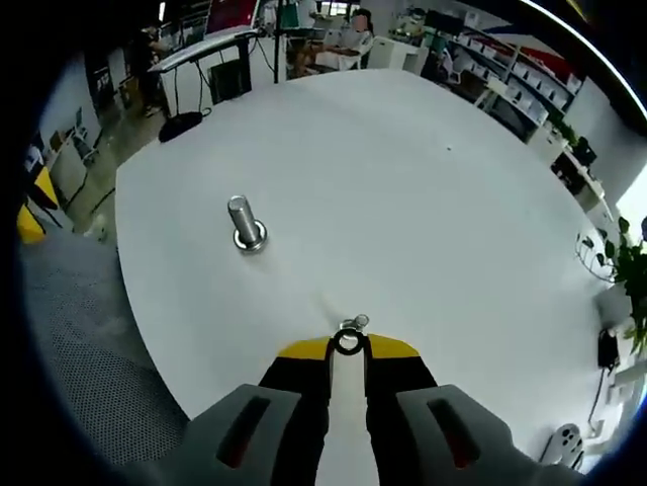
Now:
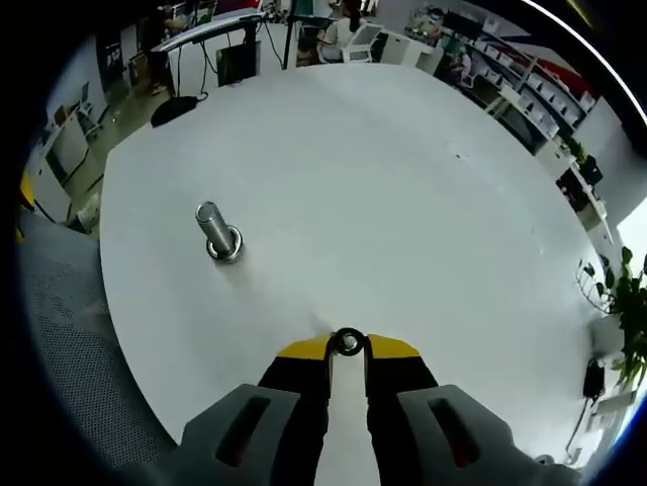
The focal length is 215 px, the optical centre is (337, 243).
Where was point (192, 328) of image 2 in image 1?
[220, 319]
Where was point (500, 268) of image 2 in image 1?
[501, 246]
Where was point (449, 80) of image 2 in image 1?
[436, 78]
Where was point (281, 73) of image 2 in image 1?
[276, 86]
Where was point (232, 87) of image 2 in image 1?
[232, 102]
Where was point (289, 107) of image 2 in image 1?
[291, 117]
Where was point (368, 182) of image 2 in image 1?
[372, 178]
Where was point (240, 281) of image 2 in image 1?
[264, 273]
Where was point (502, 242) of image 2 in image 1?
[500, 222]
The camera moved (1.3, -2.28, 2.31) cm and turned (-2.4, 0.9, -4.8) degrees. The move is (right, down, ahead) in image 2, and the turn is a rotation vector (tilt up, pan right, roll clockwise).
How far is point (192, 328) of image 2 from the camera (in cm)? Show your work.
Match in image 1: (220, 319)
Lens distortion: too large to triangulate
Depth by eye ≈ 15.2 cm
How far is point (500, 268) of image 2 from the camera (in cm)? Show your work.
Match in image 1: (501, 246)
Lens distortion: too large to triangulate
Depth by eye ≈ 24.7 cm
